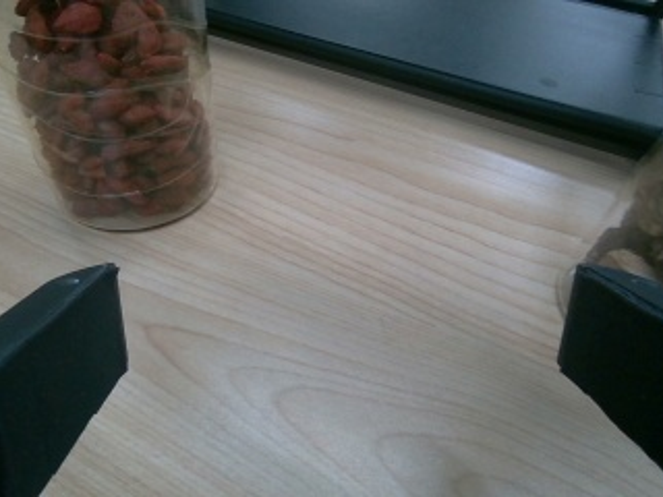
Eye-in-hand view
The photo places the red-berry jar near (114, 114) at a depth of 0.133 metres.
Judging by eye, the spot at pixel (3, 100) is 0.209 metres from the camera.
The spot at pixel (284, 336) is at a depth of 0.140 metres.
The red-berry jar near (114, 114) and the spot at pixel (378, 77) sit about 0.165 metres from each other.
